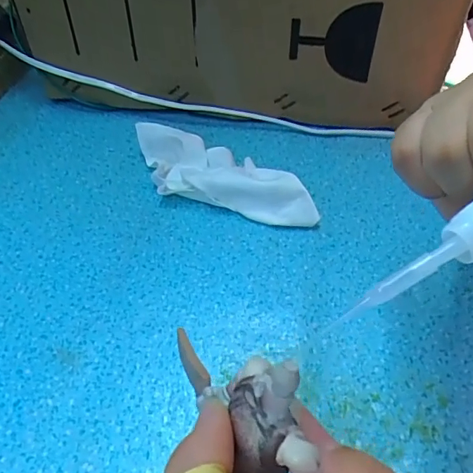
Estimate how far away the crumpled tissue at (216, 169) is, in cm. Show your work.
Edge pixels: (143, 155), (314, 202)
Physical span ≈ 12.1 cm
Span in the image = √((314 − 143)² + (202 − 155)²) = 177 px
Focal length ≈ 470 px
Depth = focal length × physical span / span in the image = 470 × 12.1 / 177 = 32.1 cm
